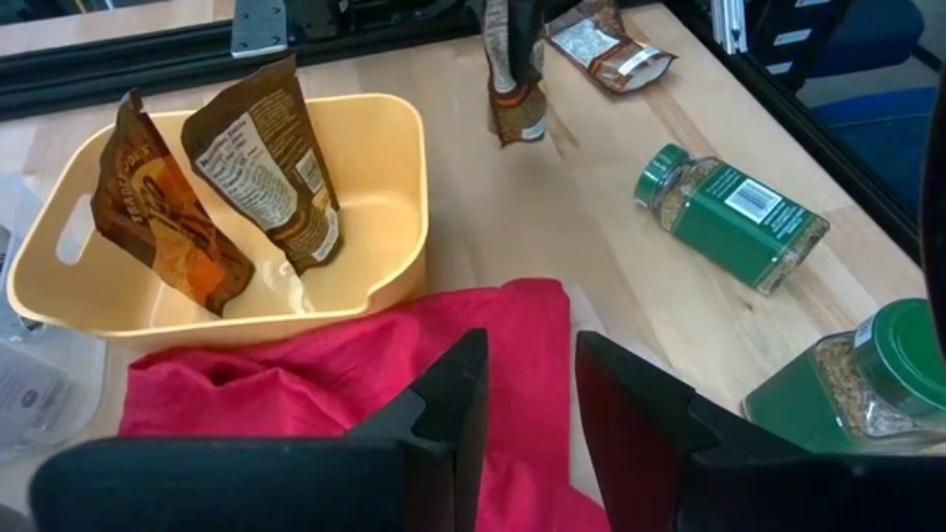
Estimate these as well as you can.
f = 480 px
From the point of view of a person staring straight into this camera, is the green-labelled tin near (750, 229) toward their right or left?
A. right B. left
B. left
Which direction, right or left, would you tug the green-labelled tin near (750, 229) to get it nearer the middle of the image?
A. right B. left
B. left
